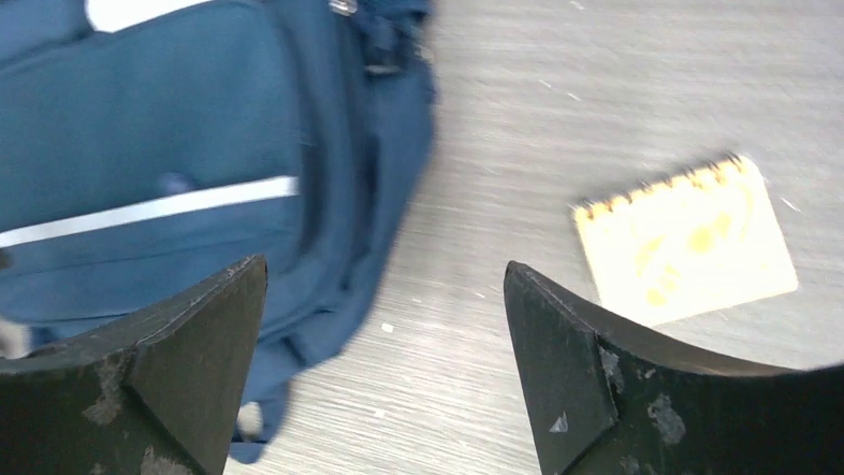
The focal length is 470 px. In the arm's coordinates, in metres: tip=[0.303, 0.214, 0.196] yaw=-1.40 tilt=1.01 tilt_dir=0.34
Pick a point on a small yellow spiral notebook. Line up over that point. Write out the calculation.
Small yellow spiral notebook: at (687, 255)
Going straight down, the gripper lands at: (456, 268)
Gap right in the picture ≈ 0.144 m
Gap up in the picture ≈ 0.009 m
Picture right, in the arm's axes = (cos(yaw), sin(yaw)) = (cos(-1.40), sin(-1.40)) = (0.170, -0.985)
Picture up, in the arm's axes = (-sin(yaw), cos(yaw)) = (0.985, 0.170)
Move = gap right × picture right + gap up × picture up = 0.144 × (0.170, -0.985) + 0.009 × (0.985, 0.170) = (0.033, -0.140) m
Target = tip + move = (0.303, 0.214) + (0.033, -0.140) = (0.336, 0.074) m
Distance to move = √(0.033² + (-0.140)²) = 0.144 m
Lined up to begin with (within 0.02 m)? 0.144 ≥ 0.02, so no
